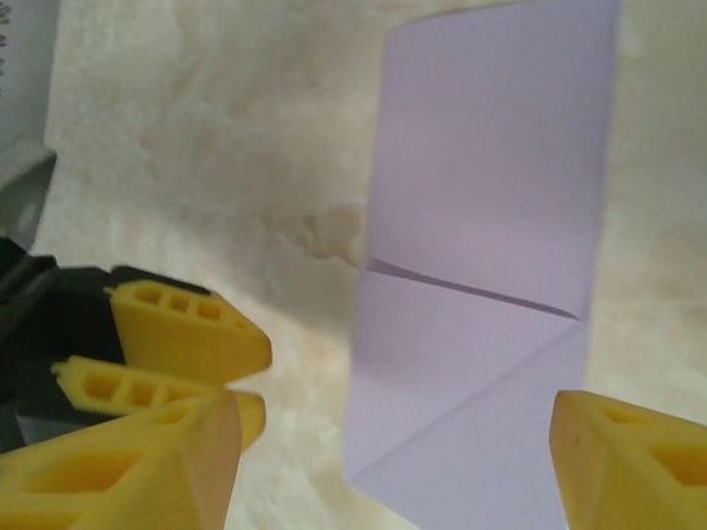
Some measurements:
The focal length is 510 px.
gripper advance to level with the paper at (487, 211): 9.9 centimetres
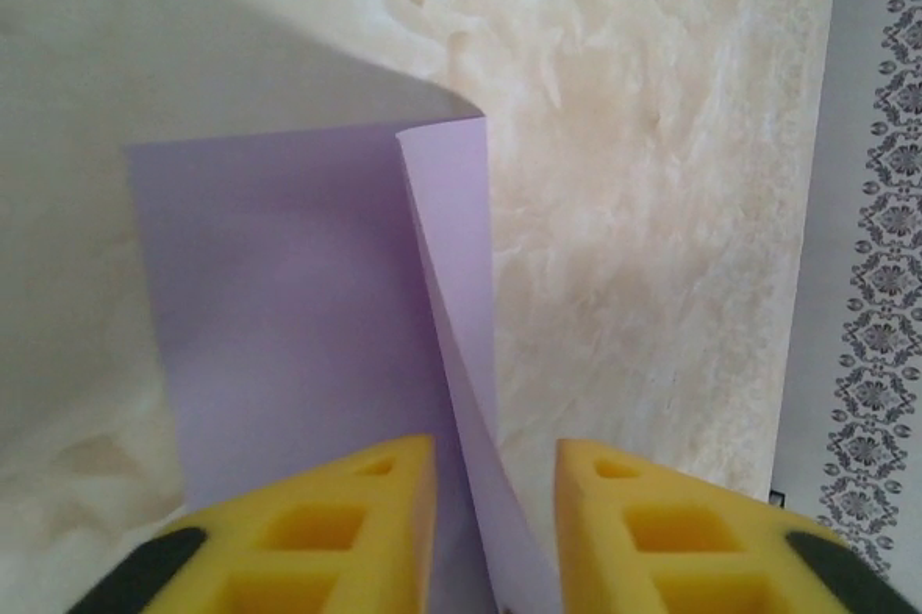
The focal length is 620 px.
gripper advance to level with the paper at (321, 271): 5.0 centimetres
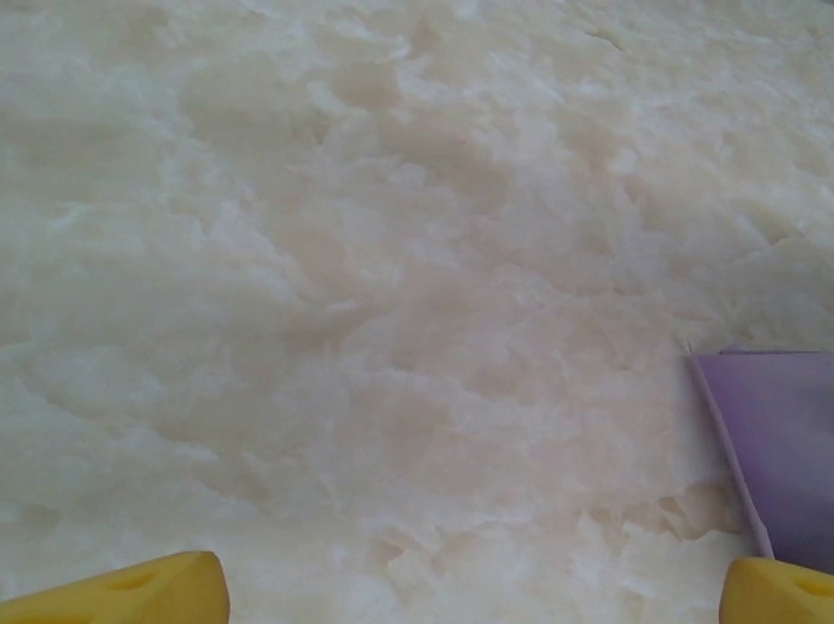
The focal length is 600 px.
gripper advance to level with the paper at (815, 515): 16.5 centimetres
